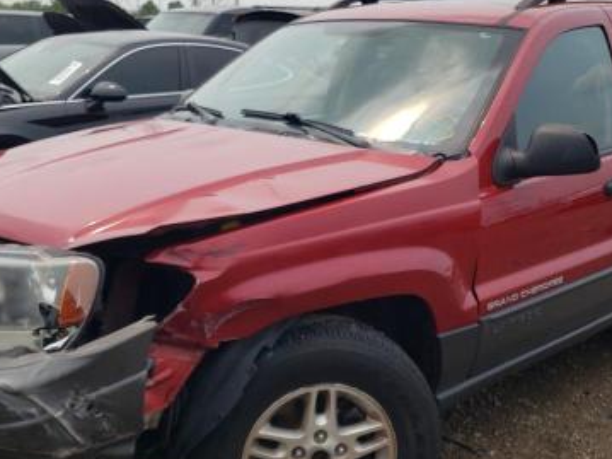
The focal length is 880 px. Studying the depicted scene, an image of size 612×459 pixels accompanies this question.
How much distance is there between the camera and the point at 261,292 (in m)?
2.43

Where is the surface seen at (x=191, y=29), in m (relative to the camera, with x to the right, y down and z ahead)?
(-1.42, -2.50, 11.21)

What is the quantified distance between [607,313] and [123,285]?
7.56 feet

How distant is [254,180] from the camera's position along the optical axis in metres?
2.69

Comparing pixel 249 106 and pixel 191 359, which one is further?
pixel 249 106

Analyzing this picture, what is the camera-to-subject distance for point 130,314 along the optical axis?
2495 millimetres

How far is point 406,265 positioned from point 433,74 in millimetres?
925

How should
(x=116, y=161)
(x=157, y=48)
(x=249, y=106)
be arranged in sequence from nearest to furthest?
(x=116, y=161), (x=249, y=106), (x=157, y=48)

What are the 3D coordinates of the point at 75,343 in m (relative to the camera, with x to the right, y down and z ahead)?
(-0.60, 0.30, 2.33)

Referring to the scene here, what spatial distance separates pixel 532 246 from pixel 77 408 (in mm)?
1775

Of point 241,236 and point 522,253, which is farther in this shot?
point 522,253

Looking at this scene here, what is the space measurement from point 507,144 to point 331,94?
771mm

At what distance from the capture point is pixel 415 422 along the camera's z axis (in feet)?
9.09

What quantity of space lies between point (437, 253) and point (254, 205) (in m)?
0.69

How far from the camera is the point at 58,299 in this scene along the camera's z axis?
230cm

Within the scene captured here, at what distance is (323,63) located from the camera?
12.2 ft

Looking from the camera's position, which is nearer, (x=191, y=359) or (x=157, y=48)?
(x=191, y=359)

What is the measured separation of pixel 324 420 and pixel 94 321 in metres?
0.75

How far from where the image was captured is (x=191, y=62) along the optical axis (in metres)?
7.33

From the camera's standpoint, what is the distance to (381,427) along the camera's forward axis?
8.98 feet

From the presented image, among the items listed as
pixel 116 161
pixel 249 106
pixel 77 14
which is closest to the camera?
pixel 116 161

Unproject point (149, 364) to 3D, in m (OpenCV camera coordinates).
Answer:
(-0.41, 0.36, 2.34)

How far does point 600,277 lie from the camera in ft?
11.9
